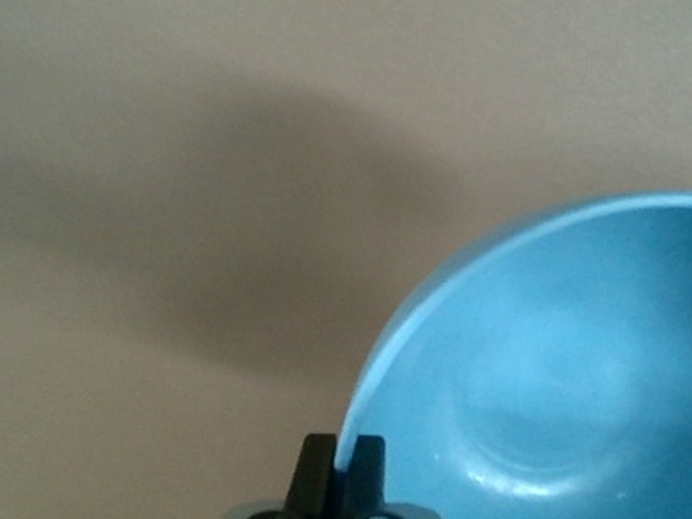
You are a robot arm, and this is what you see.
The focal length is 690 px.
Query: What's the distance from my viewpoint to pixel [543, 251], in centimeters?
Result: Approx. 17.5 cm
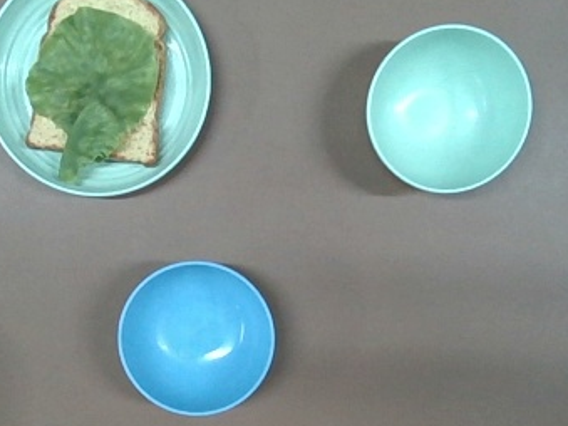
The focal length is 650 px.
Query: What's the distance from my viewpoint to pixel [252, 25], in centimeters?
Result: Approx. 59.8 cm
